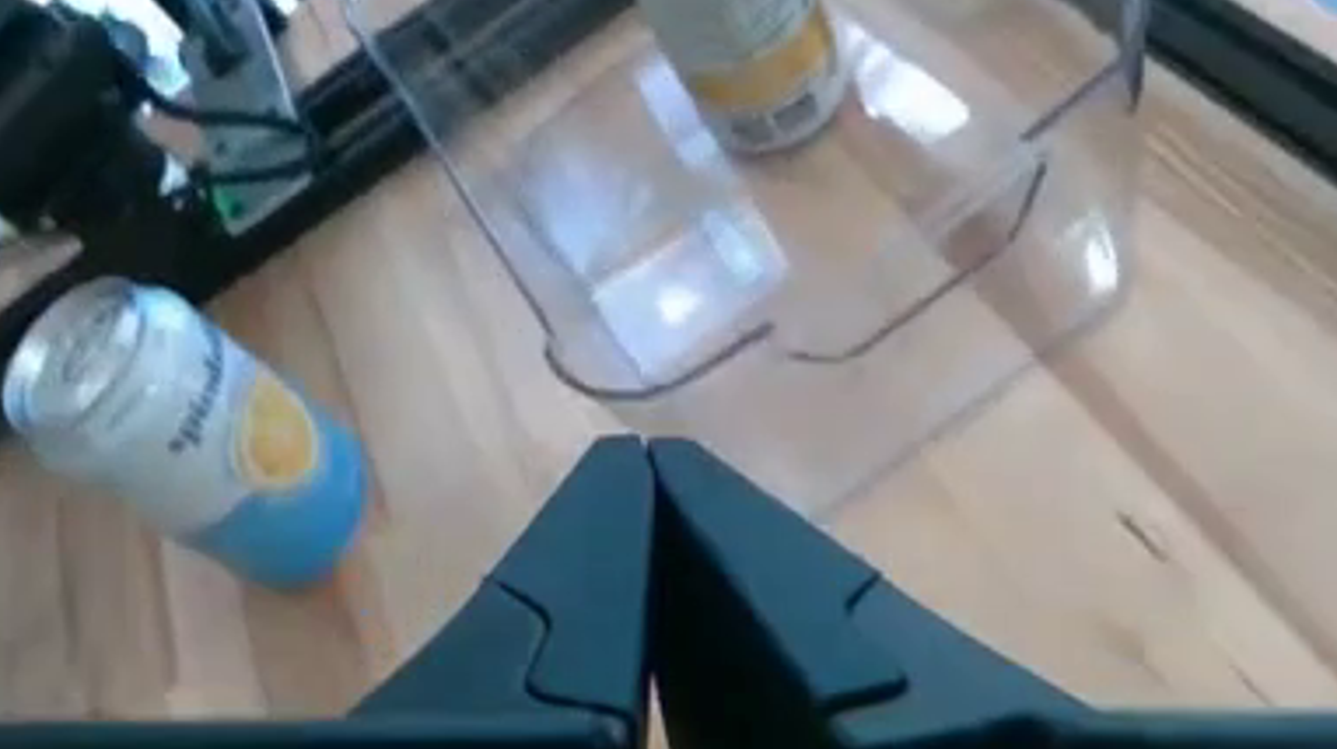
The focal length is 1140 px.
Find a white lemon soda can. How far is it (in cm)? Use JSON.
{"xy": [152, 411], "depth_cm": 34.0}
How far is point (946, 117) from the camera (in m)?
0.398
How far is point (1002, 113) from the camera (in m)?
0.387
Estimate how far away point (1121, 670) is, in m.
0.280
